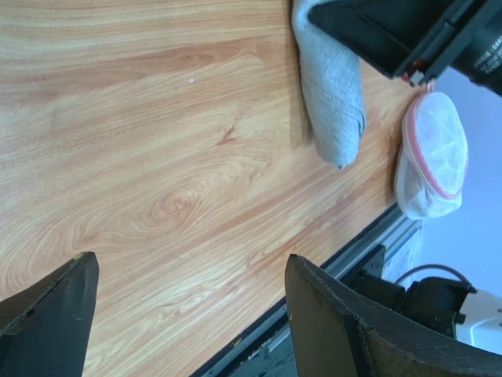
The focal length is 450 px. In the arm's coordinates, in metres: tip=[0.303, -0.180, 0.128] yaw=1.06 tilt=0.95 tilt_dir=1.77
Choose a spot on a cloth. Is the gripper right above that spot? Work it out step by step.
Cloth: pixel (322, 72)
Where the gripper would land: (21, 191)
Offset right in the image ≈ 0.257 m
Offset up in the image ≈ 0.057 m
Image right, in the arm's axes = (cos(yaw), sin(yaw)) = (cos(1.06), sin(1.06)) = (0.489, 0.872)
Image up, in the arm's axes = (-sin(yaw), cos(yaw)) = (-0.872, 0.489)
Move = offset right × image right + offset up × image up = 0.257 × (0.489, 0.872) + 0.057 × (-0.872, 0.489) = (0.076, 0.252) m
New position = tip + move = (0.303, -0.180) + (0.076, 0.252) = (0.379, 0.072) m
Length of the move = √(0.076² + 0.252²) = 0.263 m
Lined up (within 0.02 m)? 0.263 ≥ 0.02, so no
